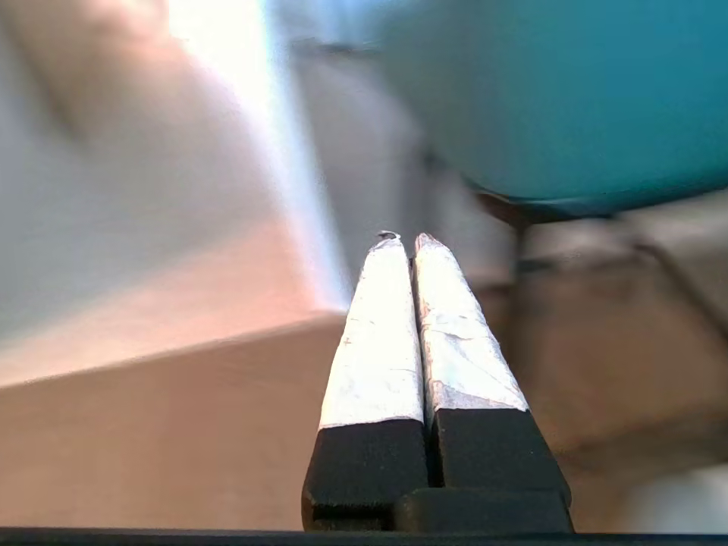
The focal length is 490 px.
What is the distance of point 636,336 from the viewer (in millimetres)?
916

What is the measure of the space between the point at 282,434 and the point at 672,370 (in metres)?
0.702

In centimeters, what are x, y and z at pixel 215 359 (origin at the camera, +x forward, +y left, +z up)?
(105.5, 31.8, -18.7)

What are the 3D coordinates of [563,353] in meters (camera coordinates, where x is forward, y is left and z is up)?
(0.917, -0.376, -0.150)

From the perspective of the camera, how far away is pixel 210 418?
94.6cm

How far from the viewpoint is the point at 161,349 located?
1.113 meters

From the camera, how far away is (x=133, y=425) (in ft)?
3.168

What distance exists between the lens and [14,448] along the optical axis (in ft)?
3.211

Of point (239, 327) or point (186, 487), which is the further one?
point (239, 327)

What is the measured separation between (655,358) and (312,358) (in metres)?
0.646

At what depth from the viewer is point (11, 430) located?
3.335ft

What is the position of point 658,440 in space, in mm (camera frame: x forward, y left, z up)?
(764, -467, -266)

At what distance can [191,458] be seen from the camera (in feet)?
2.919

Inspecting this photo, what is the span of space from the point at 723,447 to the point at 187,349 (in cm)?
101.6

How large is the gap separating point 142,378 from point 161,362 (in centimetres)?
4.9

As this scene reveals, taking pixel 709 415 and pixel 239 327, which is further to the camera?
pixel 239 327

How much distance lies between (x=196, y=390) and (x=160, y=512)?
9.61 inches

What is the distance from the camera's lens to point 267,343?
1.061 meters

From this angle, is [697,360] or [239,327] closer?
[697,360]

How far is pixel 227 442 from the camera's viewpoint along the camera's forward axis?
899mm

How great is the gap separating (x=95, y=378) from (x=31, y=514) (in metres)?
0.297
